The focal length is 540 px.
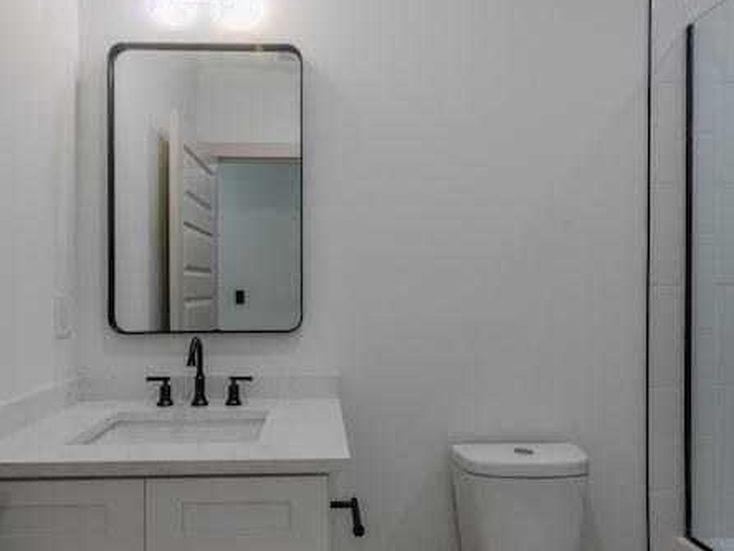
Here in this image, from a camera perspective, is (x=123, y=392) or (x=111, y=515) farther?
(x=123, y=392)

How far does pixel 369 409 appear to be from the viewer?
1.64 m

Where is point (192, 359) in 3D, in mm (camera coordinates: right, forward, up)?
(-502, 1516, -242)

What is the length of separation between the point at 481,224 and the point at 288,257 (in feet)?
1.97

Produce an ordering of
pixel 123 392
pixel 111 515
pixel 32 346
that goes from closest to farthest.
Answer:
1. pixel 111 515
2. pixel 32 346
3. pixel 123 392

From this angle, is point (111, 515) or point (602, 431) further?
point (602, 431)

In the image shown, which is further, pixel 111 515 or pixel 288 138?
pixel 288 138

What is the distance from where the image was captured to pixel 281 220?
5.29 feet

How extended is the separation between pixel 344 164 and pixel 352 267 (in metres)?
0.31

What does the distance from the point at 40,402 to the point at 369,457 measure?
925 millimetres

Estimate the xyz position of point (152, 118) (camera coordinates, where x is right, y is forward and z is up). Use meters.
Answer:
(-0.65, 1.60, 0.47)

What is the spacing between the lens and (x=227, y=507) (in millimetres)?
1065

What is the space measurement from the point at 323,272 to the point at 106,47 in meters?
0.94

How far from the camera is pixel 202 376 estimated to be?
5.04 ft

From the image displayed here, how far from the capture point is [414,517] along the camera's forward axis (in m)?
1.64

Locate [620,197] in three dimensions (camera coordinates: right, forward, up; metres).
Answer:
(0.78, 1.70, 0.24)

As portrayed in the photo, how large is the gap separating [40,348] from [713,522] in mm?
1945

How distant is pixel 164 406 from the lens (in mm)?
1516

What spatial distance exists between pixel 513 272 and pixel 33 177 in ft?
4.49

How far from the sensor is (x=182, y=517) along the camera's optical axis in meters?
1.05

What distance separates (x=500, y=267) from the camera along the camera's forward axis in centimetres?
167

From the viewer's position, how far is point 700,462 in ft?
5.41

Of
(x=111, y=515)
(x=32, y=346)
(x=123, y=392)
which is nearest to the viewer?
(x=111, y=515)
